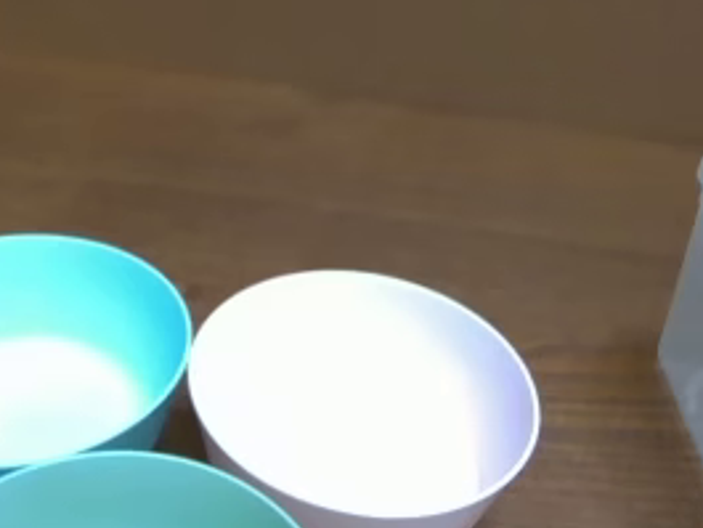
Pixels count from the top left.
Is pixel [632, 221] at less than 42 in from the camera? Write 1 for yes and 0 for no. 1
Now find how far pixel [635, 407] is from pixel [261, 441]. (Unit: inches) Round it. 6 in.
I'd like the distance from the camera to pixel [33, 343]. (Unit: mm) 348 mm.
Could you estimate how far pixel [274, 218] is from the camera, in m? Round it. 0.46 m.
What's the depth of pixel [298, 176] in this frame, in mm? 502 mm.
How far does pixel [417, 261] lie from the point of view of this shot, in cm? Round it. 45 cm.
